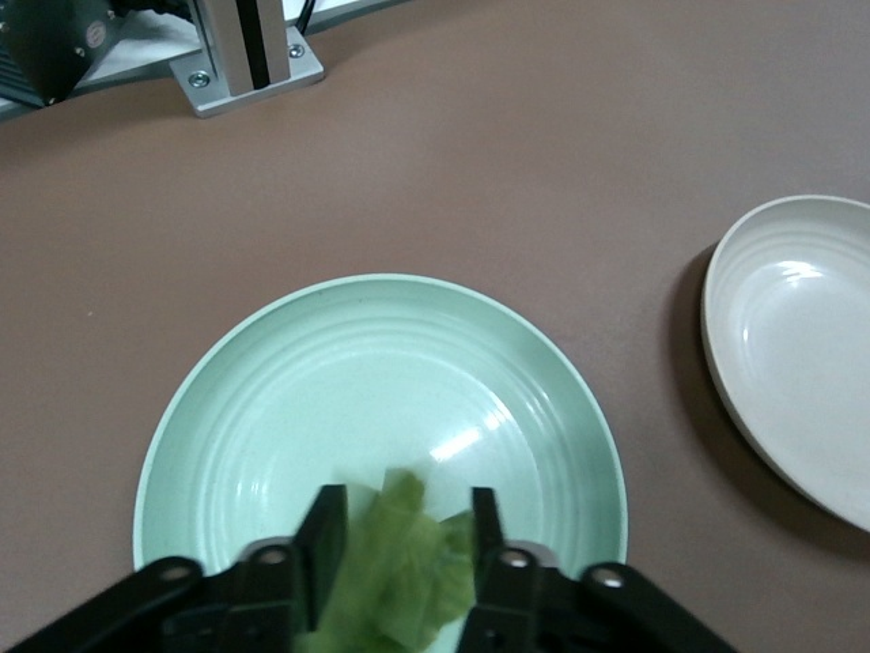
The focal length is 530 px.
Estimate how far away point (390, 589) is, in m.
0.157
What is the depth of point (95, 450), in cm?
22.3
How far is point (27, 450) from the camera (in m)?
0.219
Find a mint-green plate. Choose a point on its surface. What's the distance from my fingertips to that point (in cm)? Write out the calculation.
Where the fingertips would meet: at (406, 531), depth ≈ 16.4 cm
Mint-green plate: at (358, 377), depth ≈ 24.2 cm
Ahead = object depth - fingertip depth = 24.2 - 16.4 = 7.8 cm
Right of the fingertips ≈ -2.7 cm
Down from the fingertips ≈ -4.2 cm
Distance = sqrt(ahead^2 + right^2 + down^2) = sqrt(7.8^2 + (-2.7)^2 + (-4.2)^2) = 9.3 cm
